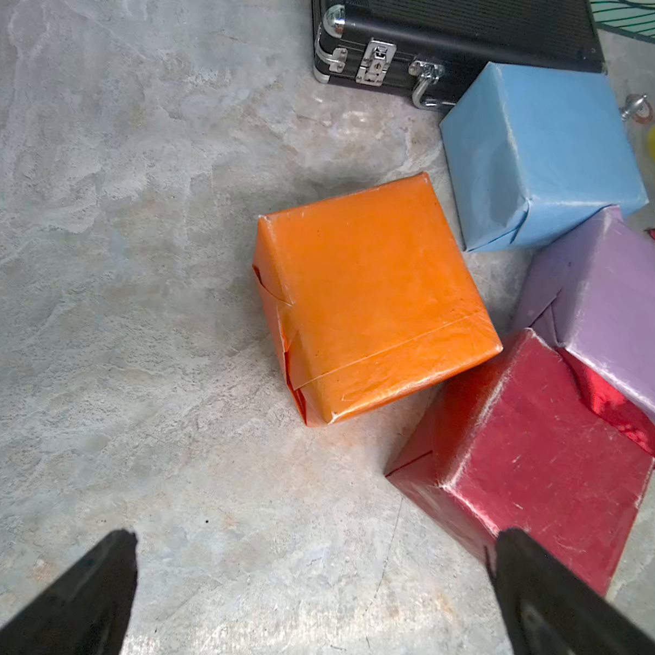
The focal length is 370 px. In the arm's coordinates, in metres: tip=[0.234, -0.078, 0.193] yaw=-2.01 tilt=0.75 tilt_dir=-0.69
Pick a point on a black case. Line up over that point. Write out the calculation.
Black case: pixel (443, 37)
Where the gripper would land: (259, 473)
Gap right in the image ≈ 0.147 m
Gap up in the image ≈ 0.345 m
Image right, in the arm's axes = (cos(yaw), sin(yaw)) = (cos(-2.01), sin(-2.01)) = (-0.425, -0.905)
Image up, in the arm's axes = (-sin(yaw), cos(yaw)) = (0.905, -0.425)
Move = gap right × image right + gap up × image up = 0.147 × (-0.425, -0.905) + 0.345 × (0.905, -0.425) = (0.250, -0.280) m
Target = tip + move = (0.234, -0.078) + (0.250, -0.280) = (0.484, -0.358) m
Length of the move = √(0.250² + (-0.280)²) = 0.375 m
Lined up already (within 0.02 m)? 0.375 ≥ 0.02, so no
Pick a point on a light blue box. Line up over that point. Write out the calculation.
Light blue box: pixel (537, 148)
Where the gripper would land: (259, 473)
Gap right in the image ≈ 0.213 m
Gap up in the image ≈ 0.237 m
Image right, in the arm's axes = (cos(yaw), sin(yaw)) = (cos(-2.01), sin(-2.01)) = (-0.425, -0.905)
Image up, in the arm's axes = (-sin(yaw), cos(yaw)) = (0.905, -0.425)
Move = gap right × image right + gap up × image up = 0.213 × (-0.425, -0.905) + 0.237 × (0.905, -0.425) = (0.124, -0.293) m
Target = tip + move = (0.234, -0.078) + (0.124, -0.293) = (0.358, -0.371) m
Length of the move = √(0.124² + (-0.293)²) = 0.318 m
Lined up already (within 0.02 m)? 0.318 ≥ 0.02, so no
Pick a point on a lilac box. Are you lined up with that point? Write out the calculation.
Lilac box: pixel (614, 301)
Where the gripper would land: (259, 473)
Gap right in the image ≈ 0.262 m
Gap up in the image ≈ 0.117 m
Image right, in the arm's axes = (cos(yaw), sin(yaw)) = (cos(-2.01), sin(-2.01)) = (-0.425, -0.905)
Image up, in the arm's axes = (-sin(yaw), cos(yaw)) = (0.905, -0.425)
Move = gap right × image right + gap up × image up = 0.262 × (-0.425, -0.905) + 0.117 × (0.905, -0.425) = (-0.005, -0.287) m
Target = tip + move = (0.234, -0.078) + (-0.005, -0.287) = (0.229, -0.365) m
Length of the move = √((-0.005)² + (-0.287)²) = 0.287 m
Lined up (within 0.02 m)? 0.287 ≥ 0.02, so no
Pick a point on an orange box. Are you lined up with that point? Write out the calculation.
Orange box: pixel (377, 317)
Where the gripper would land: (259, 473)
Gap right in the image ≈ 0.067 m
Gap up in the image ≈ 0.093 m
Image right, in the arm's axes = (cos(yaw), sin(yaw)) = (cos(-2.01), sin(-2.01)) = (-0.425, -0.905)
Image up, in the arm's axes = (-sin(yaw), cos(yaw)) = (0.905, -0.425)
Move = gap right × image right + gap up × image up = 0.067 × (-0.425, -0.905) + 0.093 × (0.905, -0.425) = (0.056, -0.100) m
Target = tip + move = (0.234, -0.078) + (0.056, -0.100) = (0.290, -0.178) m
Length of the move = √(0.056² + (-0.100)²) = 0.115 m
Lined up (within 0.02 m)? 0.115 ≥ 0.02, so no
